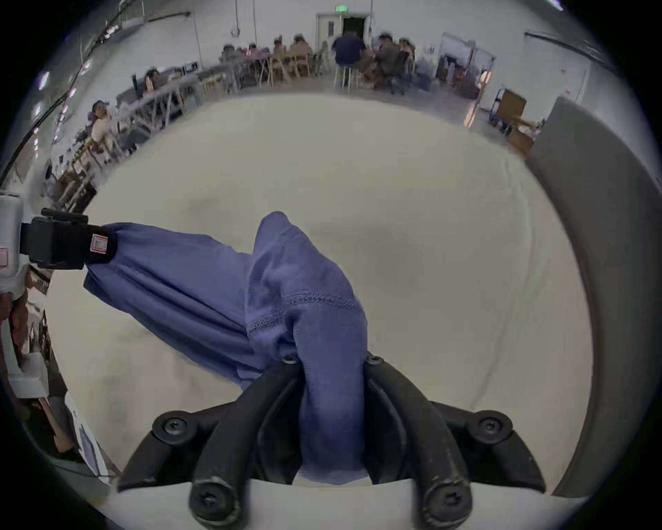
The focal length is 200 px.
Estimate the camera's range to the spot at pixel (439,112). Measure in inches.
26.0 inches

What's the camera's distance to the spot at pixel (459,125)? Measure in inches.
25.3 inches

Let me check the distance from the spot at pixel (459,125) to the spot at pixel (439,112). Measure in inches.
4.6 inches

